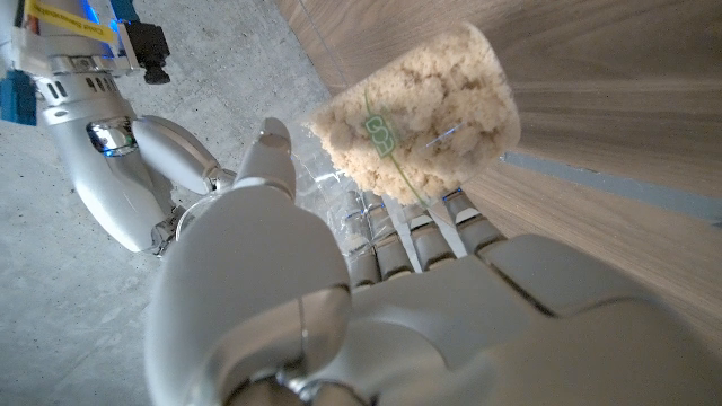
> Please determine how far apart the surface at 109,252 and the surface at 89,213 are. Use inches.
5 in or so.
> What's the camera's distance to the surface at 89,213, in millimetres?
Somewhere near 715 mm.
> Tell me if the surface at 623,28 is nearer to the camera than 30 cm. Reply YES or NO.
YES
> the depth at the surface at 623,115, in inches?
Looks like 6 in.
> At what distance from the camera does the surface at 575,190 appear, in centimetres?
It's 22 cm away.
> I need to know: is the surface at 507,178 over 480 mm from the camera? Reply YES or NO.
NO
